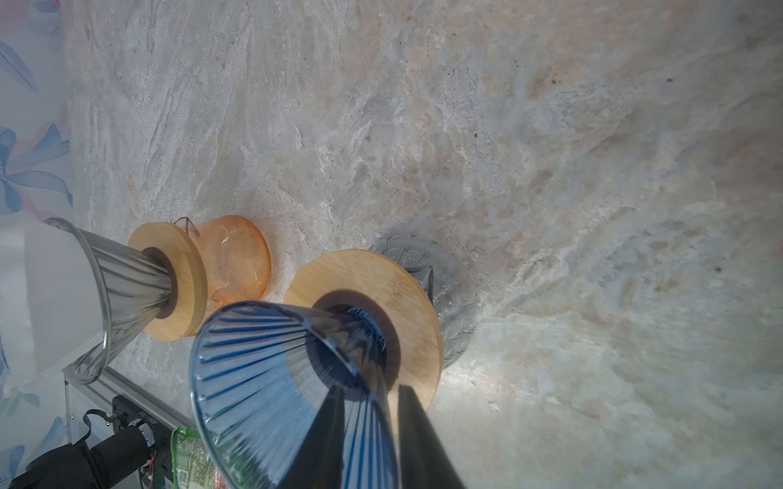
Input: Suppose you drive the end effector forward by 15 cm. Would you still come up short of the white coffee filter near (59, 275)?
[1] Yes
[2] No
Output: [2]
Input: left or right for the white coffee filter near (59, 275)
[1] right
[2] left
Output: [2]
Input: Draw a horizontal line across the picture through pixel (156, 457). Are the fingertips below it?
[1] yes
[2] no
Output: [2]
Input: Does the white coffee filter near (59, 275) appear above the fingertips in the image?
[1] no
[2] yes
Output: [2]
